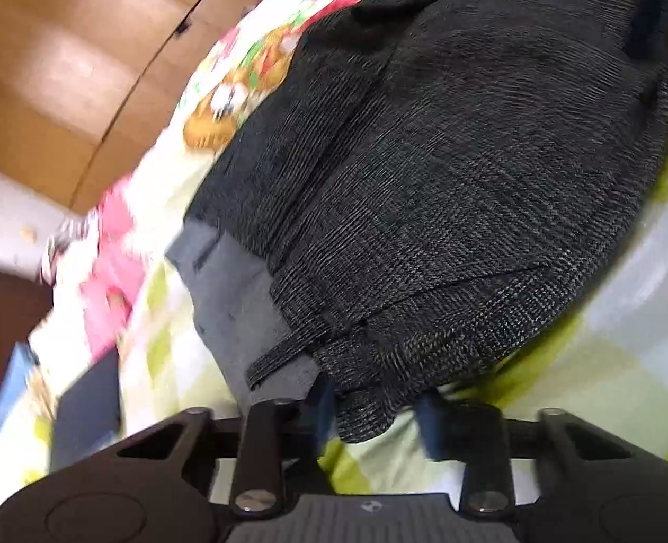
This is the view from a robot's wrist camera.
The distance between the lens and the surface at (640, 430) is 0.084 m.
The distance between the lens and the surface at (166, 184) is 0.675 m.
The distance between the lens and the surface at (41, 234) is 1.496 m.
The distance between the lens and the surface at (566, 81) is 0.144 m.
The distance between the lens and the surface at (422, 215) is 0.172 m.
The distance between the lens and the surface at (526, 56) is 0.163 m.
